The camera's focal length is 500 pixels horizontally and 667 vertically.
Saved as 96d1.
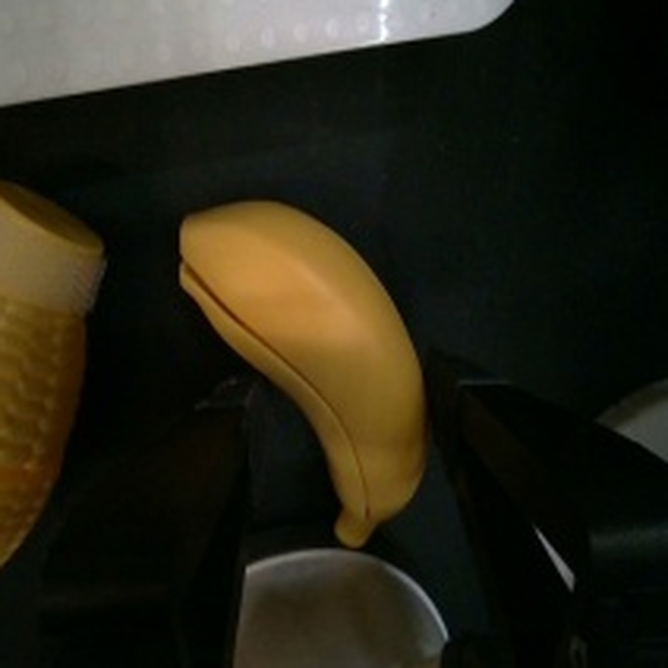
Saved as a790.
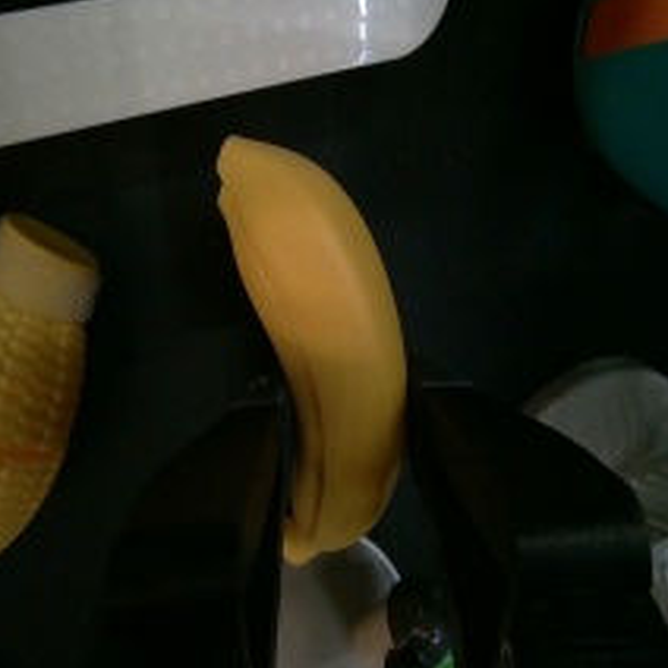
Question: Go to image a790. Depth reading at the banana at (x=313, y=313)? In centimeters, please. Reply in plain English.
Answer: The banana at (x=313, y=313) is at a depth of 11.2 cm.

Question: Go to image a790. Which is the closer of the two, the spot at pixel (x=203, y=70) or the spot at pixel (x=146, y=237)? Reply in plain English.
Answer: Between the spot at pixel (x=203, y=70) and the spot at pixel (x=146, y=237), the one closer to the camera is the spot at pixel (x=203, y=70).

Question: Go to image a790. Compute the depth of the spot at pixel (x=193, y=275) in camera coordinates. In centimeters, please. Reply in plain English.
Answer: The estimated depth of the spot at pixel (x=193, y=275) from the camera is 16.1 cm.

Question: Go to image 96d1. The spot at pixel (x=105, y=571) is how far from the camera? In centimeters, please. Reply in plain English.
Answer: Measured from the camera, the spot at pixel (x=105, y=571) is 7.0 cm away.

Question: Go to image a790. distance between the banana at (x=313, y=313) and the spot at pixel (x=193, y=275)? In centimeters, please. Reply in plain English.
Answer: Straight-line distance, the banana at (x=313, y=313) to the spot at pixel (x=193, y=275): 6.5 cm.

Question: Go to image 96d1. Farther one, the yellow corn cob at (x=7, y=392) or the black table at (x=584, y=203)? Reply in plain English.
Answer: Comparing the yellow corn cob at (x=7, y=392) with the black table at (x=584, y=203), the object at greater depth is the black table.

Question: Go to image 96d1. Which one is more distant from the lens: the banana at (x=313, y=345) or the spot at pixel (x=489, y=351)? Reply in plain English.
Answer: Of the banana at (x=313, y=345) and the spot at pixel (x=489, y=351), the more distant from the viewpoint is the spot at pixel (x=489, y=351).

